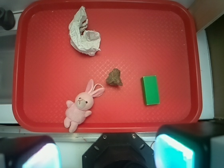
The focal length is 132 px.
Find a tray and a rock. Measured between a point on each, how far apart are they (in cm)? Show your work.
Tray: pixel (107, 124), depth ≈ 27.9 cm
Rock: pixel (114, 77), depth ≈ 25.9 cm
Gap across the image ≈ 9.6 cm
Depth gap = 27.9 - 25.9 = 2.0 cm
Straight-line distance = √(gap across the image² + depth gap²) = √(9.6² + 2.0²) = 9.8 cm
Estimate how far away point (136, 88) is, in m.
0.286
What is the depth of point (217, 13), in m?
0.222
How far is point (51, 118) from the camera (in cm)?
27.9
